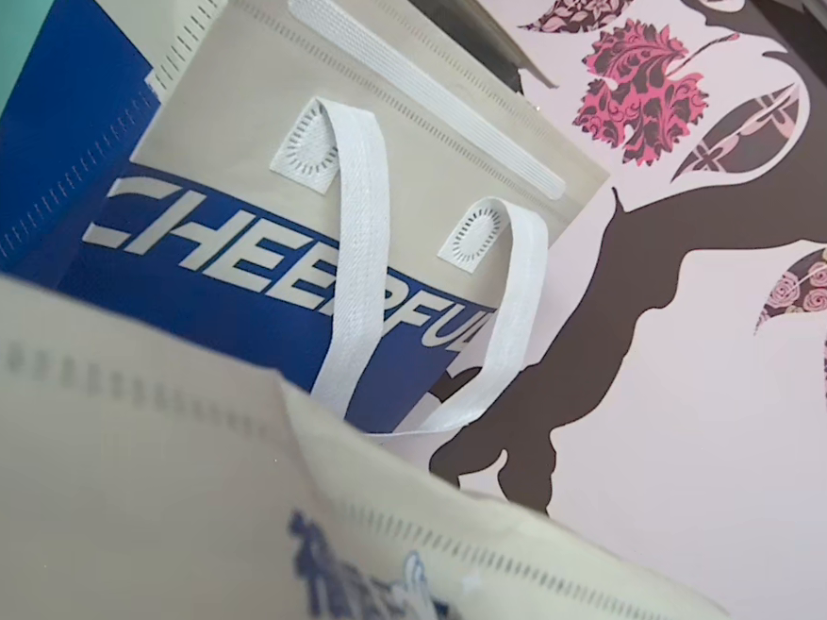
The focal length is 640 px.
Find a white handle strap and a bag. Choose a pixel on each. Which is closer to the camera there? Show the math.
White handle strap: pixel (359, 318), depth ~ 23.6 cm
Bag: pixel (233, 70), depth ~ 18.8 cm
Depths: 18.8 < 23.6
Closer: bag
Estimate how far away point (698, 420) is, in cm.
43.8
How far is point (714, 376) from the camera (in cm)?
42.9
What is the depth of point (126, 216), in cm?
20.0
